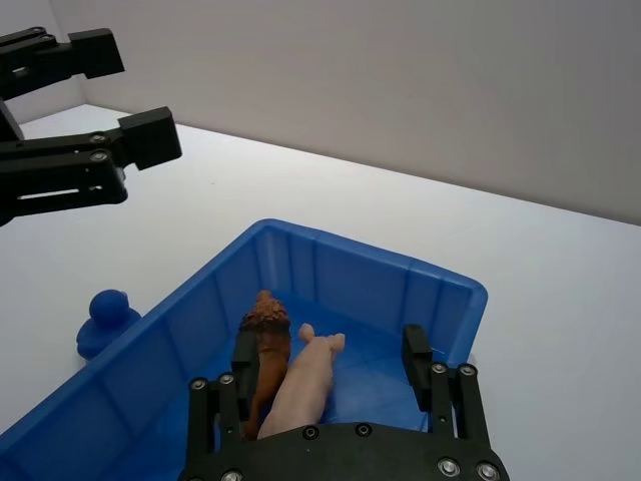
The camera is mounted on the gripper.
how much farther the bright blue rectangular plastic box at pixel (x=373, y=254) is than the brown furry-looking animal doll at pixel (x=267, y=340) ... 4.2 centimetres.
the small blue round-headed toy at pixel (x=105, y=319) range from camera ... 29.1 centimetres.
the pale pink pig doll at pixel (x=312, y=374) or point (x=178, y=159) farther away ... Point (x=178, y=159).
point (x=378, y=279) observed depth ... 28.1 centimetres.
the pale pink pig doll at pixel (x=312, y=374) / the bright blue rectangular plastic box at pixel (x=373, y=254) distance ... 9.3 centimetres.
